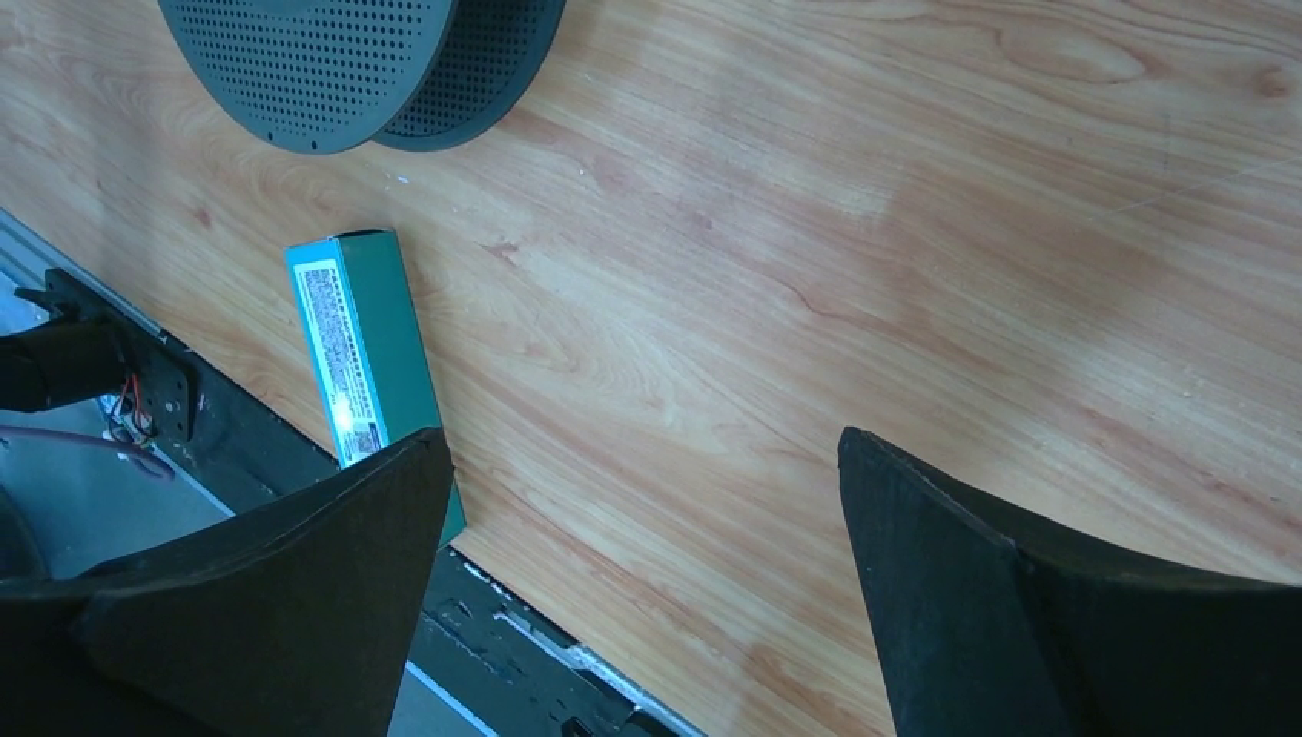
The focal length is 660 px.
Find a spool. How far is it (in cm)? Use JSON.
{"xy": [353, 63], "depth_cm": 26.1}
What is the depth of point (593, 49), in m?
0.283
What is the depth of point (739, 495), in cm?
31.3
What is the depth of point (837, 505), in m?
0.291
